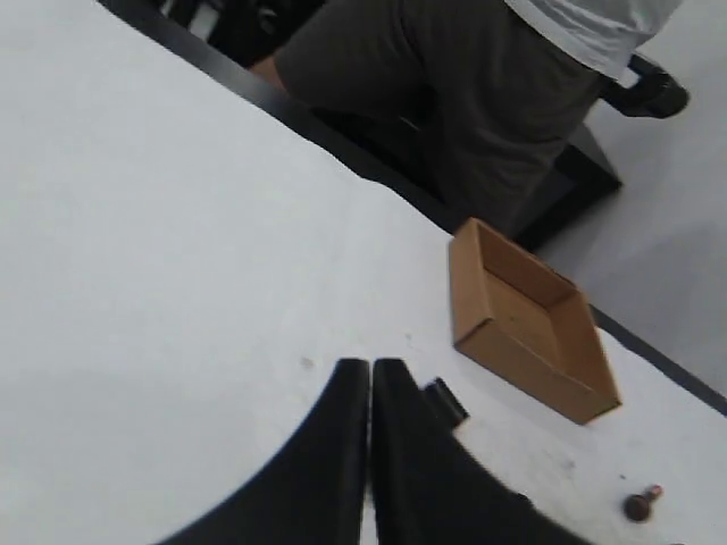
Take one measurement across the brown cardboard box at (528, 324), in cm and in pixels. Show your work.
Physical size ≈ 16.6 cm
Edge pixels: (450, 273), (612, 379)
Size in pixels = √((612 − 450)² + (379 − 273)²) = 194 px
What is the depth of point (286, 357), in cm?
32.6
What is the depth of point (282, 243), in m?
0.399
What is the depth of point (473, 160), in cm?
83.4
